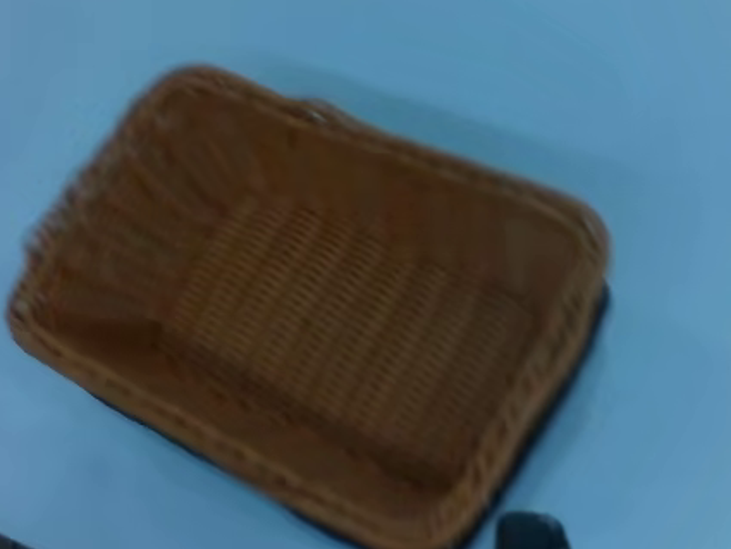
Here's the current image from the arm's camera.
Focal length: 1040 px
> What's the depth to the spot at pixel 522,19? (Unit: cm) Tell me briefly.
Depth: 72.7 cm.
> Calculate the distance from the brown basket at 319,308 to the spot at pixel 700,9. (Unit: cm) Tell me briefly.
It comes to 32.8 cm.
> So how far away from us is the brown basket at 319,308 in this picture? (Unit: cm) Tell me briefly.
The camera is 65.1 cm from the brown basket at 319,308.
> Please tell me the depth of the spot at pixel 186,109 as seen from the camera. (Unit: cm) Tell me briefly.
62.3 cm.
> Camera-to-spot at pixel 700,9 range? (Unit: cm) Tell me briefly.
Approximately 70.8 cm.
